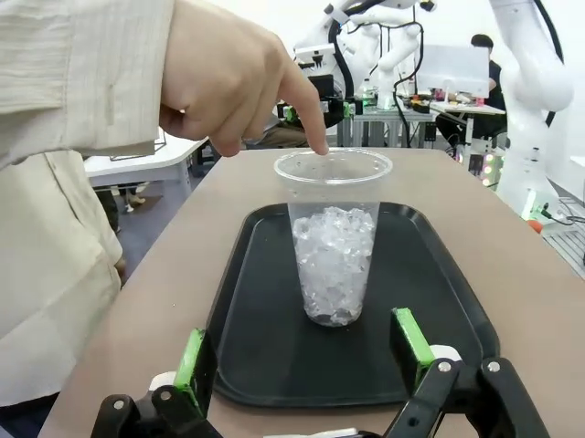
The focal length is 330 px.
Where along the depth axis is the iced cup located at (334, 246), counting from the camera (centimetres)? Maybe 24.9 centimetres.
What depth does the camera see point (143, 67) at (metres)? About 0.126 metres from the camera.
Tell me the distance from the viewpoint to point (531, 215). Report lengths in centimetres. Approximately 67.5 centimetres.
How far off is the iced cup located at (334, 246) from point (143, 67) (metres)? Close to 0.178 metres.
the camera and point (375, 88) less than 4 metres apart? yes
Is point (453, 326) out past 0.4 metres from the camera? no
